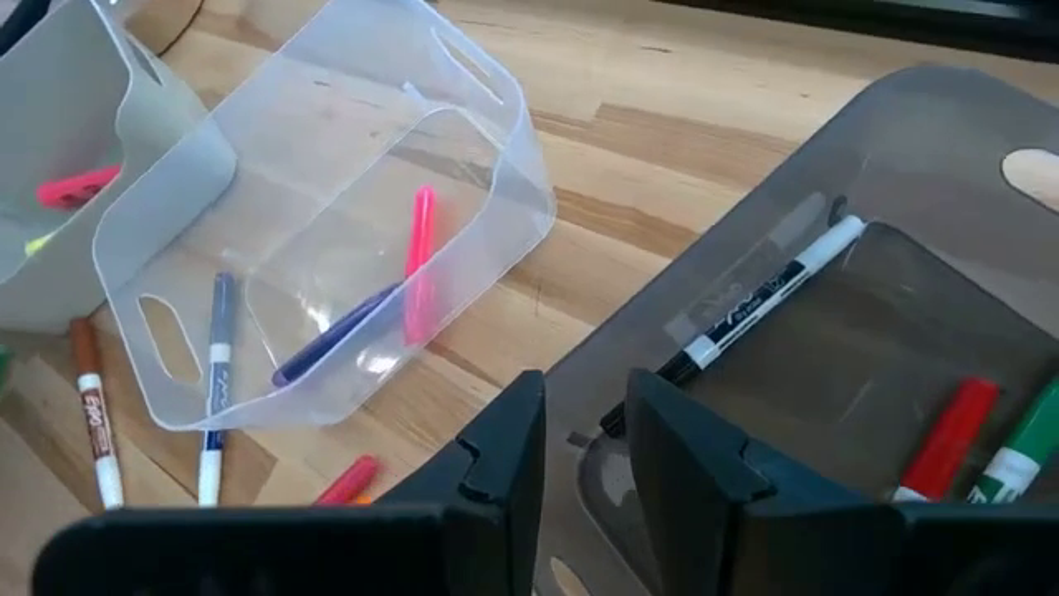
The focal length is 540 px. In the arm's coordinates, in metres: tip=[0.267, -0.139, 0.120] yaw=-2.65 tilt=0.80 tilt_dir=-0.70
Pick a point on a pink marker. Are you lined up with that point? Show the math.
Pink marker: pixel (417, 333)
Spot straight below the gripper: (673, 448)
Offset right in the picture: about -0.117 m
Offset up in the picture: about 0.056 m
Picture right, in the arm's axes = (cos(yaw), sin(yaw)) = (cos(-2.65), sin(-2.65)) = (-0.882, -0.472)
Picture up, in the arm's axes = (-sin(yaw), cos(yaw)) = (0.472, -0.882)
Move = offset right * picture right + offset up * picture up = -0.117 * (-0.882, -0.472) + 0.056 * (0.472, -0.882) = (0.130, 0.006) m
Target = tip + move = (0.267, -0.139) + (0.130, 0.006) = (0.397, -0.133) m
Distance to move = sqrt(0.130^2 + 0.006^2) = 0.130 m
Lined up (within 0.02 m)? 0.130 >= 0.02, so no
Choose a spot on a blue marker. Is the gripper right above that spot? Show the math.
Blue marker: pixel (222, 322)
Spot straight below the gripper: (673, 448)
Offset right in the picture: about -0.252 m
Offset up in the picture: about 0.077 m
Picture right, in the arm's axes = (cos(yaw), sin(yaw)) = (cos(-2.65), sin(-2.65)) = (-0.882, -0.472)
Picture up, in the arm's axes = (-sin(yaw), cos(yaw)) = (0.472, -0.882)
Move = offset right * picture right + offset up * picture up = -0.252 * (-0.882, -0.472) + 0.077 * (0.472, -0.882) = (0.259, 0.051) m
Target = tip + move = (0.267, -0.139) + (0.259, 0.051) = (0.526, -0.088) m
Distance to move = sqrt(0.259^2 + 0.051^2) = 0.264 m
Lined up (within 0.02 m)? 0.264 >= 0.02, so no
